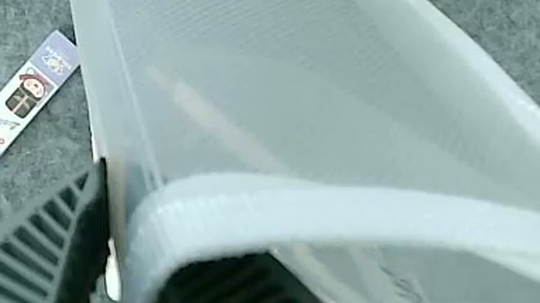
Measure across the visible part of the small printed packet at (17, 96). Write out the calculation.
Physical size ≈ 1.6 cm
Endpoints: (5, 86), (36, 113)
Apparent size = √((36 − 5)² + (113 − 86)²) = 41 px
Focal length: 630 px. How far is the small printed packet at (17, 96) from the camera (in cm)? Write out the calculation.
Depth = focal length × physical size ÷ apparent size = 630 × 1.6 ÷ 41 = 24.6 cm
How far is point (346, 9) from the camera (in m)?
0.262
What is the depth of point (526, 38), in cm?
28.9
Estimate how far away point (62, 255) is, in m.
0.104
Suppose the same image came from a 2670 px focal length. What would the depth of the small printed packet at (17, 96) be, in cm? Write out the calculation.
Depth = focal length × physical size ÷ apparent size = 2670 × 1.6 ÷ 41 = 104.2 cm
